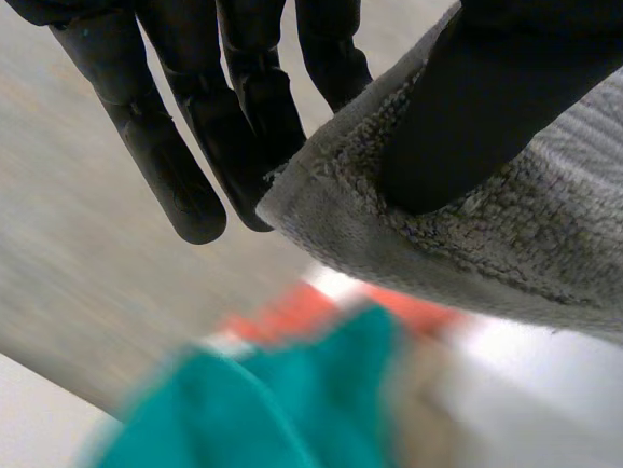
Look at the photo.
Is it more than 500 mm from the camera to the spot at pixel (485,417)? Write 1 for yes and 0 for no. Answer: 0
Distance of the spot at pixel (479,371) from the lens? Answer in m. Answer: 0.30 m
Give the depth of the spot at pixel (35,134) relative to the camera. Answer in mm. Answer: 505 mm
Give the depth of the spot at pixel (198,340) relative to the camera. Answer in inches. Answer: 24 in
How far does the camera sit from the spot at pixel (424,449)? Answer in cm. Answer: 26 cm
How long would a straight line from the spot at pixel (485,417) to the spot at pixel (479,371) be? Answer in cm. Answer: 4 cm
